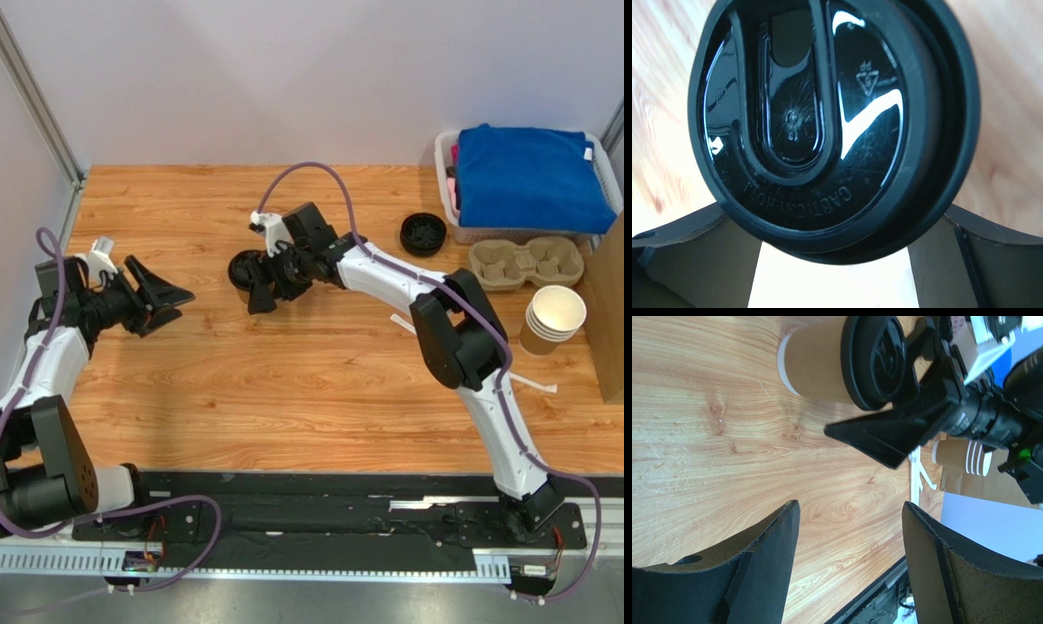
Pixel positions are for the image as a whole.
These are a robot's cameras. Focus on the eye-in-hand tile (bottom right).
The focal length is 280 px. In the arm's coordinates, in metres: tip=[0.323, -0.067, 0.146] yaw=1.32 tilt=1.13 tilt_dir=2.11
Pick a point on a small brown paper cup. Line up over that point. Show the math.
Small brown paper cup: pixel (815, 364)
Where the gripper would land: (709, 478)
Offset right in the picture ≈ 0.067 m
Offset up in the picture ≈ 0.094 m
Picture right, in the arm's axes = (cos(yaw), sin(yaw)) = (cos(1.32), sin(1.32)) = (0.248, 0.969)
Picture up, in the arm's axes = (-sin(yaw), cos(yaw)) = (-0.969, 0.248)
Move = offset right × picture right + offset up × picture up = 0.067 × (0.248, 0.969) + 0.094 × (-0.969, 0.248) = (-0.074, 0.088) m
Goal = tip + move = (0.323, -0.067) + (-0.074, 0.088) = (0.249, 0.021) m
Distance to move = √((-0.074)² + 0.088²) = 0.115 m
Lined up already (within 0.02 m)? 0.115 ≥ 0.02, so no
